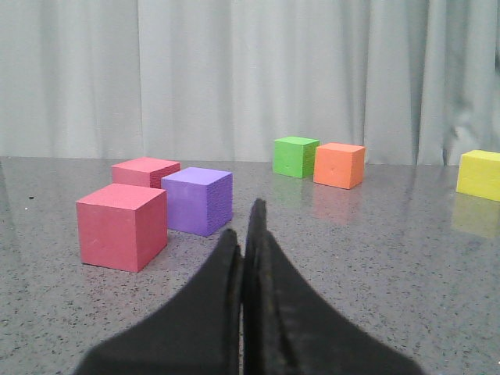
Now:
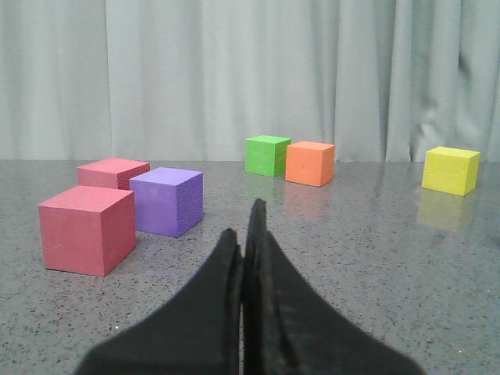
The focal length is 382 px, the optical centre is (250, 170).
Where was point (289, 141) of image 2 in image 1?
[318, 142]
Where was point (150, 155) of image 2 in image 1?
[180, 155]
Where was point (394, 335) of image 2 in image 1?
[429, 343]
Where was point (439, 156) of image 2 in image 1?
[475, 160]
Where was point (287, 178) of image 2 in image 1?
[315, 180]
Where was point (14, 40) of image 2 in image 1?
[52, 42]
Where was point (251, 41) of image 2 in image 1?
[281, 41]
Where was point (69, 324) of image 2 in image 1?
[105, 318]
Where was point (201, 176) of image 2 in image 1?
[230, 176]
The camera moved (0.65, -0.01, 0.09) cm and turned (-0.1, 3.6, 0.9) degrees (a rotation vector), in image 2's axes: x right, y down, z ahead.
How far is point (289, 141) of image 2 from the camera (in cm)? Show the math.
Match in image 1: (318, 142)
Lens distortion: small
Without the rotation = (318, 142) rotated by (0.1, -3.6, -0.9) degrees = (293, 141)
Disparity in x = 293 - 289 = 4 px, too small to triangulate
Depth by eye ≈ 68.6 cm
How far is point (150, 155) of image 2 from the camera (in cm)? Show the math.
Match in image 1: (180, 155)
Lens distortion: small
Without the rotation = (180, 155) rotated by (0.1, -3.6, -0.9) degrees = (155, 155)
Disparity in x = 155 - 150 = 5 px, too small to triangulate
Depth by eye ≈ 76.7 cm
